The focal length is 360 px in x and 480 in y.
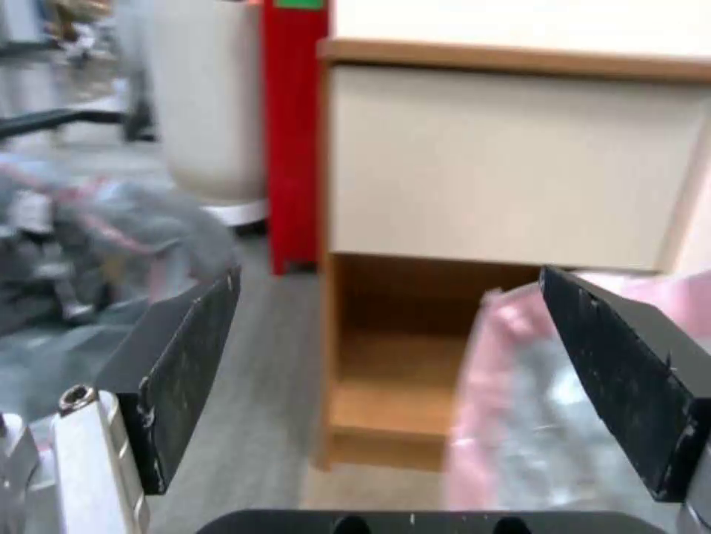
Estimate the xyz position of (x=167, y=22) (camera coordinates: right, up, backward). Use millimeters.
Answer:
(-453, 439, -861)

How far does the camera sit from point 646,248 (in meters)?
0.387

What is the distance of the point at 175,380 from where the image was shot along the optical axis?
0.084 meters

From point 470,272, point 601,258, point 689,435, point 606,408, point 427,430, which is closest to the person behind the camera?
point 689,435

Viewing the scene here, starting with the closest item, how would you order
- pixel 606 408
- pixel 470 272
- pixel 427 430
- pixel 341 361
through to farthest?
pixel 606 408 → pixel 427 430 → pixel 341 361 → pixel 470 272

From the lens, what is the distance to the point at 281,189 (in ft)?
2.912

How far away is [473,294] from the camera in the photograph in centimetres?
76.2

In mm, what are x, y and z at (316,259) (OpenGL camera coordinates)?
(-104, 17, -956)

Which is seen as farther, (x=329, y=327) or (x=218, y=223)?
(x=218, y=223)

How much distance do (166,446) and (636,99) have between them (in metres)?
0.423

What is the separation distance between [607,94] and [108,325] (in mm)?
765

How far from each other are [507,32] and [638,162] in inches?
6.54

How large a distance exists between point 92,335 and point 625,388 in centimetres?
74.0

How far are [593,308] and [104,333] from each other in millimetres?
725

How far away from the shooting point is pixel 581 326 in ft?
0.337

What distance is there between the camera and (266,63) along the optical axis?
2.609ft

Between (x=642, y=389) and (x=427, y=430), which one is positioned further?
(x=427, y=430)

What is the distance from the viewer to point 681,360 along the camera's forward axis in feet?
0.254

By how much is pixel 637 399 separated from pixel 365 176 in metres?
0.315

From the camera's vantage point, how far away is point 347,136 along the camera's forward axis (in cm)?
36.5

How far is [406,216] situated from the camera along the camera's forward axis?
391 millimetres

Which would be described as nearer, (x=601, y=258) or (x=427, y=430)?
(x=601, y=258)

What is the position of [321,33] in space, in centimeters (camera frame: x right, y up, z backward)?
(-7.4, 37.5, -77.3)
